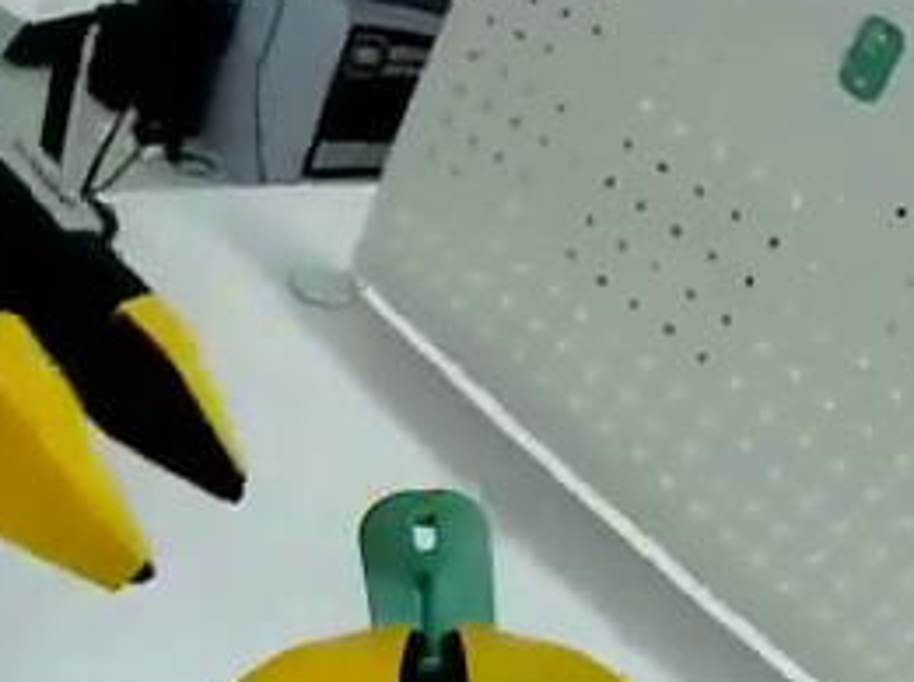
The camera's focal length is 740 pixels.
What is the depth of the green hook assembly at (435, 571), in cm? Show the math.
Real span ~ 2.5 cm
Endpoints: (364, 577), (490, 567)
Span in the image = sqrt((490 - 364)**2 + (577 - 567)**2) = 126 px
Distance = focal length * real span / span in the image = 740 * 2.5 / 126 = 14.7 cm
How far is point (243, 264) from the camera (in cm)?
54.5
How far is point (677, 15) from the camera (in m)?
0.38
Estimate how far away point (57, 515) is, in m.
0.09
